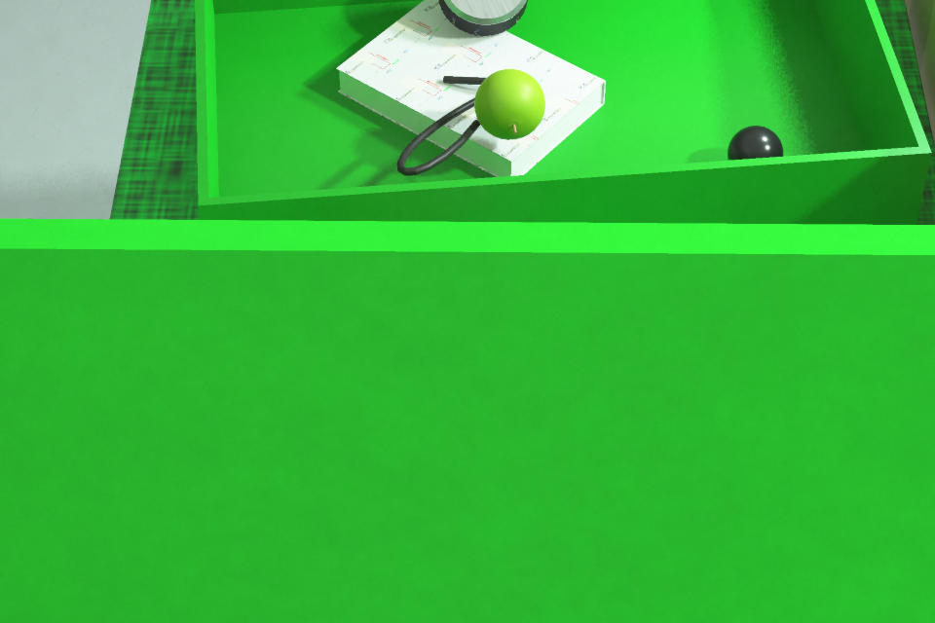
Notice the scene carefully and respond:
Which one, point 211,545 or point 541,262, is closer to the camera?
point 541,262

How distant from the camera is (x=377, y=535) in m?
1.125

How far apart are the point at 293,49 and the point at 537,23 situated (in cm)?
23.6

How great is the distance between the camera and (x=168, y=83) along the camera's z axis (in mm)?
1956

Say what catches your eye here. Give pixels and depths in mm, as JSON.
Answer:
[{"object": "book", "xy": [441, 50], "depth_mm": 1937}]

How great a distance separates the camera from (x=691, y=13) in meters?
2.019

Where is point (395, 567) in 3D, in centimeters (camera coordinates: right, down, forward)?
(-3.9, 14.1, 114.6)

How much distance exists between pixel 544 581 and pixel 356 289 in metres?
0.251

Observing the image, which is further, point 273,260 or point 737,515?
point 737,515

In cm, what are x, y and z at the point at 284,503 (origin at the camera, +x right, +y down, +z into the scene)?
(-9.7, 10.2, 110.6)

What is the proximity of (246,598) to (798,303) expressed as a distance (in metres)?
0.373

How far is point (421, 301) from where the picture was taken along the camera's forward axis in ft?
3.250

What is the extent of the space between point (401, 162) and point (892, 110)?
0.423 meters

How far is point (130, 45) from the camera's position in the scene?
3.086 meters

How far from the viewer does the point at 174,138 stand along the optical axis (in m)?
1.902

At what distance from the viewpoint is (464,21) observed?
1.927m

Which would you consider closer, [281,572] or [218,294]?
[218,294]

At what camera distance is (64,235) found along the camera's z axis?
975 mm
